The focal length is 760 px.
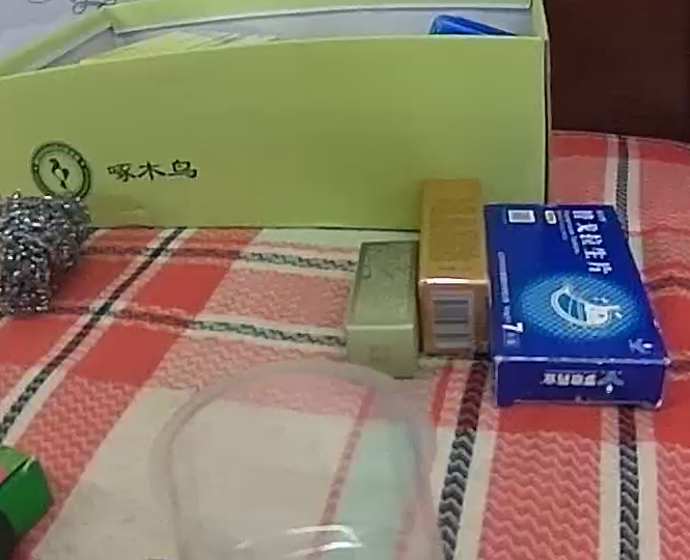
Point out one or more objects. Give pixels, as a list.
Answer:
- clear plastic cup (307, 549)

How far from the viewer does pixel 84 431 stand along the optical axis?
24.5cm

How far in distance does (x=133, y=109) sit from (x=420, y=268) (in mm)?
162

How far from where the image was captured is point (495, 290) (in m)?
0.27

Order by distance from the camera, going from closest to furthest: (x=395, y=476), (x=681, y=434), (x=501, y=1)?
(x=395, y=476) → (x=681, y=434) → (x=501, y=1)

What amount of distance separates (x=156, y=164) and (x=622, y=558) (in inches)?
10.55

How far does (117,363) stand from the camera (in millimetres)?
278

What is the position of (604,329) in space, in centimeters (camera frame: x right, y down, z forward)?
(8.5, 1.4, 24.2)

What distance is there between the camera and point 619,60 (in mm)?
435

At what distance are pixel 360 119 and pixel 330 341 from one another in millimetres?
99

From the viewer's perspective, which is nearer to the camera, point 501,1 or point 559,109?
point 501,1

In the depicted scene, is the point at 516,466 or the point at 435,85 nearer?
the point at 516,466

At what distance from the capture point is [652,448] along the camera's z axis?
8.59 inches

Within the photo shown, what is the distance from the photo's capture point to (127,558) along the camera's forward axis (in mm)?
196

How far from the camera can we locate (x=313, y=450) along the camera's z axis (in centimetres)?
15.8

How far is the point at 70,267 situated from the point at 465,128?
19.1 cm

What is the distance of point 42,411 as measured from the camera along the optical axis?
0.839 ft

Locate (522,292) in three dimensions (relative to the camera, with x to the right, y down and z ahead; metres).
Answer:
(0.061, 0.004, 0.264)
